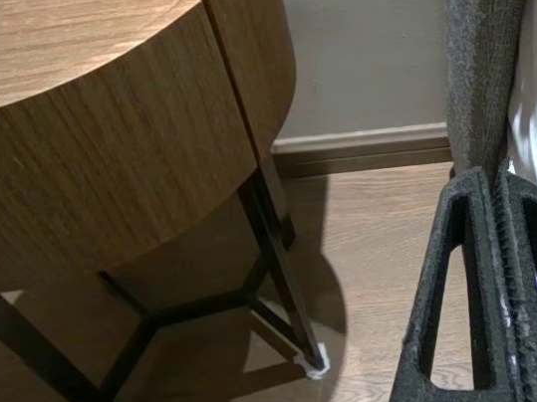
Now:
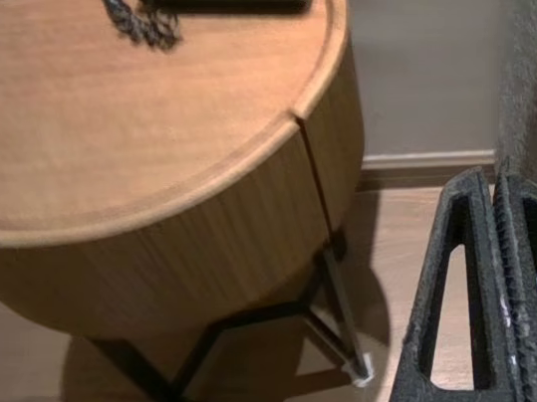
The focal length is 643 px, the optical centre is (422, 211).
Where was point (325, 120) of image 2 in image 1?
[238, 11]
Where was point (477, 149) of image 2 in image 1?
[430, 122]
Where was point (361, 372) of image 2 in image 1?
[316, 363]
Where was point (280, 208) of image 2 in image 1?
[188, 112]
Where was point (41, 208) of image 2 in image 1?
out of view
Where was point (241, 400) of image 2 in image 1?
out of view
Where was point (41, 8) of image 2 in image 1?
out of view
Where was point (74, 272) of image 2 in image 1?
out of view
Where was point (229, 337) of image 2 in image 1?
[166, 338]
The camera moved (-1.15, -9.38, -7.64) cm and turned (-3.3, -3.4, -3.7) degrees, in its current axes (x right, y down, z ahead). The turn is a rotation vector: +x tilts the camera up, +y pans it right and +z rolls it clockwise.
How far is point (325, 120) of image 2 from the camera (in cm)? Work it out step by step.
Match in image 1: (238, 11)
Lens distortion: small
With the camera's turn undone = (238, 11) rotated by (3.3, 3.4, 3.7) degrees = (290, -38)
Shift in y = -38 − 120 = -158 px
Pixels from centre = -38 − 211 = -249 px
Depth = (focal length × move down − pixels from centre × move ahead) ÷ shift = (643 × (-9.38) − (-249) × (-7.64)) ÷ (-158) = (-6031.34 − 1902.36) ÷ (-158) = -7933.7 ÷ (-158) = 50.2 cm
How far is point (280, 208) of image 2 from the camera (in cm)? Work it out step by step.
Match in image 1: (188, 112)
Lens distortion: small
With the camera's turn undone = (188, 112) rotated by (3.3, 3.4, 3.7) degrees = (236, 62)
Shift in y = 62 − 208 = -146 px
Pixels from centre = 62 − 211 = -149 px
Depth = (focal length × move down − pixels from centre × move ahead) ÷ shift = (643 × (-9.38) − (-149) × (-7.64)) ÷ (-146) = (-6031.34 − 1138.36) ÷ (-146) = -7169.7 ÷ (-146) = 49.1 cm
